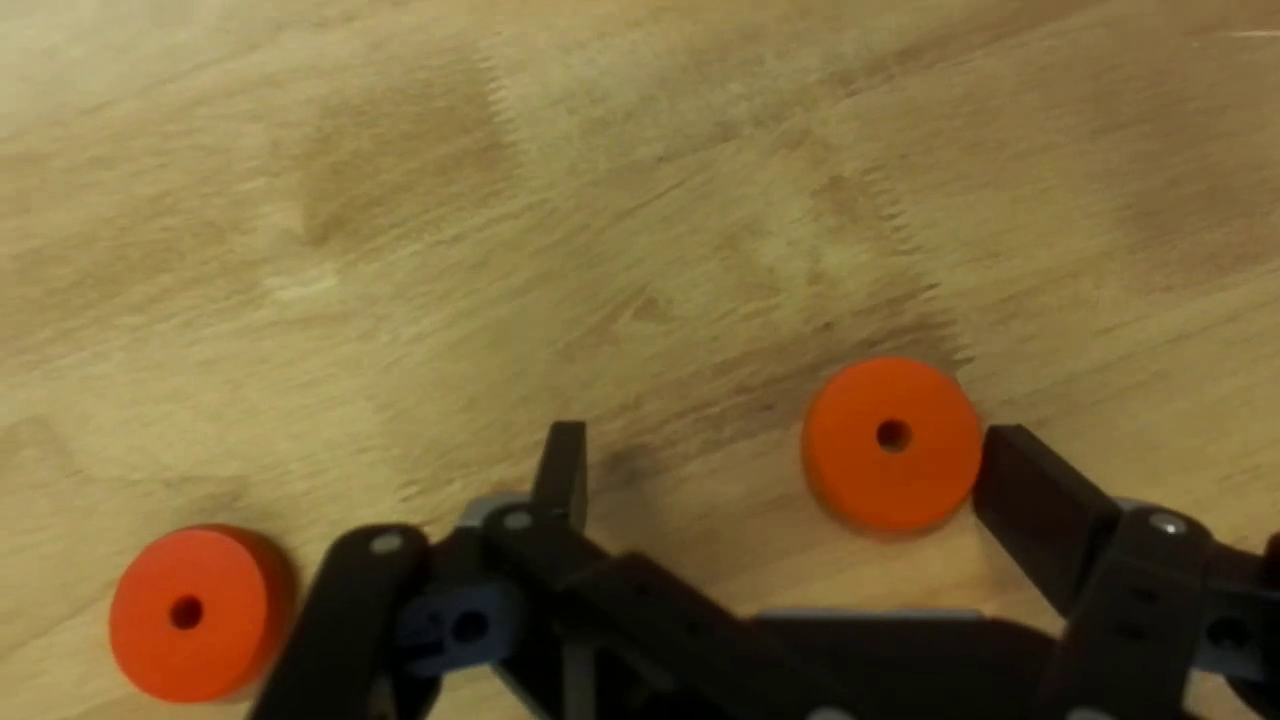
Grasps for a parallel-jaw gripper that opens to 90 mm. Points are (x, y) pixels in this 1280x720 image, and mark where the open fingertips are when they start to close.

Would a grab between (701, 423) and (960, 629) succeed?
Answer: No

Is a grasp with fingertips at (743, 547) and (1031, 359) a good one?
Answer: Yes

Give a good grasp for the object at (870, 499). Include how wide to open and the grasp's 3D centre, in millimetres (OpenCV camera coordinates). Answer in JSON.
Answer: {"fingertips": [[818, 330], [939, 574]], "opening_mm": 59, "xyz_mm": [52, 19, 162]}

